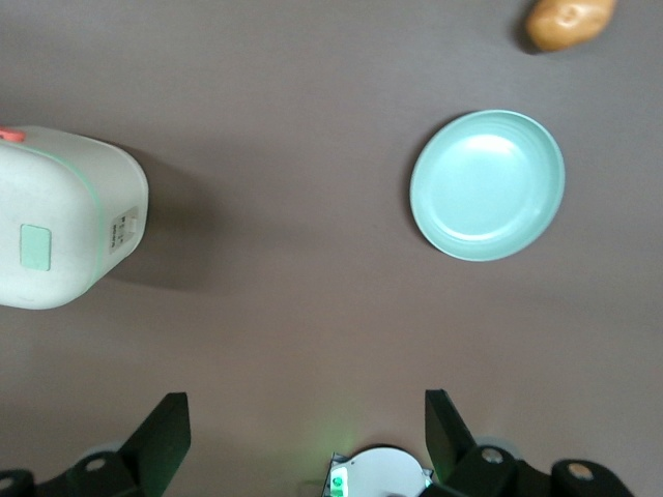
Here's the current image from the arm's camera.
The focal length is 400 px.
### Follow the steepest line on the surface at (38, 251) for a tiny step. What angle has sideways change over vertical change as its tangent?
Approximately 87°.

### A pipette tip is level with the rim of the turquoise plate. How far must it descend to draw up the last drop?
Approximately 0.6 in.

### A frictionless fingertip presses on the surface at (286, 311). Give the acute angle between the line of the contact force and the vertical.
Approximately 0°.

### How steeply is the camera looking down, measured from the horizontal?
Approximately 70°.

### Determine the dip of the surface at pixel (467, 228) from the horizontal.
Approximately 2°.

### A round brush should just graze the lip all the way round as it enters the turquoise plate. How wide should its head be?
Approximately 7.4 in.

